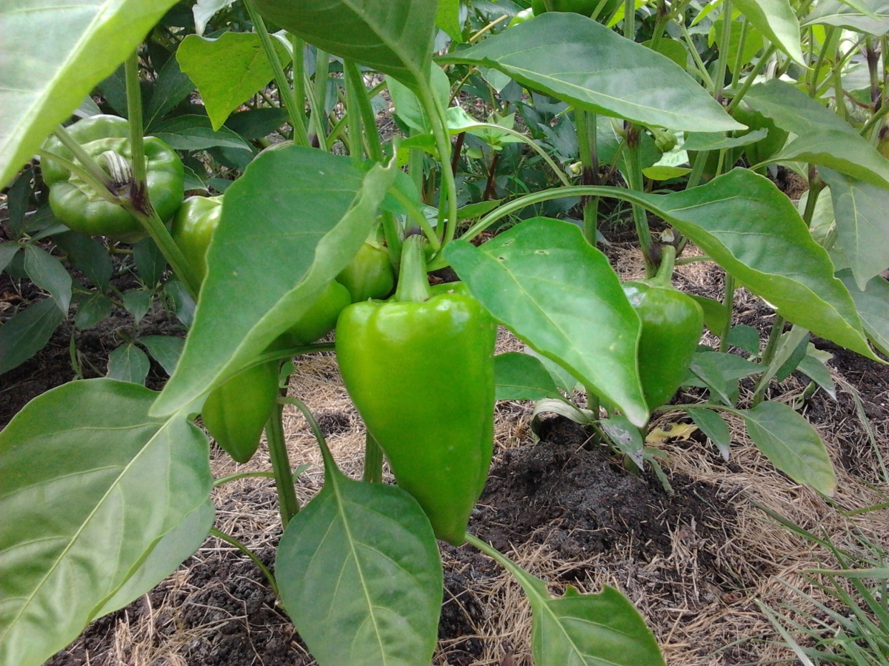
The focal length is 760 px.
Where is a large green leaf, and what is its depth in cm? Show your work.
Pixel: (598, 73)
Edge pixels: (444, 57), (742, 127)
Size in pixels = √((742 - 444)² + (127 - 57)²) = 306 px
Physical size ≈ 14.0 cm
Distance = focal length × physical size / size in pixels = 760 × 14.0 / 306 = 34.8 cm
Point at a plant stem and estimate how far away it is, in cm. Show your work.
Pixel: (281, 465)
Edge pixels: (275, 403), (286, 525)
Size in pixels = √((286 - 275)² + (525 - 403)²) = 122 px
Physical size ≈ 7.2 cm
Distance = focal length × physical size / size in pixels = 760 × 7.2 / 122 = 44.9 cm
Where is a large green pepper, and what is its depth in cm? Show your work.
Pixel: (424, 389)
Edge pixels: (405, 242), (458, 543)
Size in pixels = √((458 - 405)² + (543 - 242)²) = 306 px
Physical size ≈ 13.5 cm
Distance = focal length × physical size / size in pixels = 760 × 13.5 / 306 = 33.5 cm
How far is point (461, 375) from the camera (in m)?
0.332
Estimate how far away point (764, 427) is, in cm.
58.8
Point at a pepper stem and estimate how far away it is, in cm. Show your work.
Pixel: (413, 272)
Edge pixels: (412, 301), (415, 234)
Size in pixels = √((415 - 412)² + (301 - 234)²) = 67 px
Physical size ≈ 3.0 cm
Distance = focal length × physical size / size in pixels = 760 × 3.0 / 67 = 34.0 cm
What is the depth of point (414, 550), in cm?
37.8
